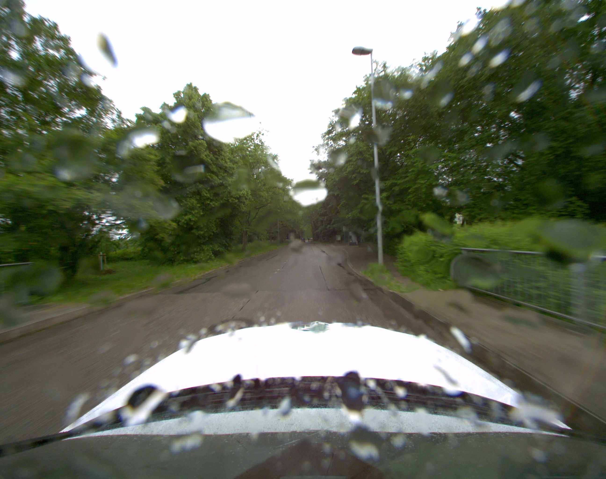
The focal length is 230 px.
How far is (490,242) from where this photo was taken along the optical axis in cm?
526

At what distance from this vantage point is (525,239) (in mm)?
4995

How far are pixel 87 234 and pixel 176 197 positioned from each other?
8779 mm

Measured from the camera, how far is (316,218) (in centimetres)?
6505

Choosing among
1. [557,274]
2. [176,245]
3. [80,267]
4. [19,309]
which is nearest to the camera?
[557,274]

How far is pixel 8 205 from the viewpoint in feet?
17.7

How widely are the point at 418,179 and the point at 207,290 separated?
31.4ft

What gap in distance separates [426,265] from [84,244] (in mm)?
11625

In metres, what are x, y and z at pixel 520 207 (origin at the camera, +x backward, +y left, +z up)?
(-10.07, -9.45, 1.33)

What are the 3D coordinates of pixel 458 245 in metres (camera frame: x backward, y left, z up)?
(-5.62, -3.76, -0.18)

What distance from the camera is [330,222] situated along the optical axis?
50.4 metres

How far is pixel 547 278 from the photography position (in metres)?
3.77

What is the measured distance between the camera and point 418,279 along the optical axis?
6.38 metres

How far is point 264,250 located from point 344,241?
68.5 ft

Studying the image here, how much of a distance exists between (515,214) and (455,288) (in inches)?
295

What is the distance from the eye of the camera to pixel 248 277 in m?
9.61

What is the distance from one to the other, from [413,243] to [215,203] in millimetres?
13405

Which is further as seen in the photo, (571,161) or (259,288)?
(571,161)

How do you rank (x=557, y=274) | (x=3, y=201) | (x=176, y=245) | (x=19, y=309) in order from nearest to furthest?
1. (x=557, y=274)
2. (x=19, y=309)
3. (x=3, y=201)
4. (x=176, y=245)

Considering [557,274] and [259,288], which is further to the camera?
[259,288]

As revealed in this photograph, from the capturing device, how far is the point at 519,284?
12.6 feet

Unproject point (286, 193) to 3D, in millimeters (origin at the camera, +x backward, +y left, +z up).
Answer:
(-31878, 2870, 6244)

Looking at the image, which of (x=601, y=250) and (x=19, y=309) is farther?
(x=19, y=309)
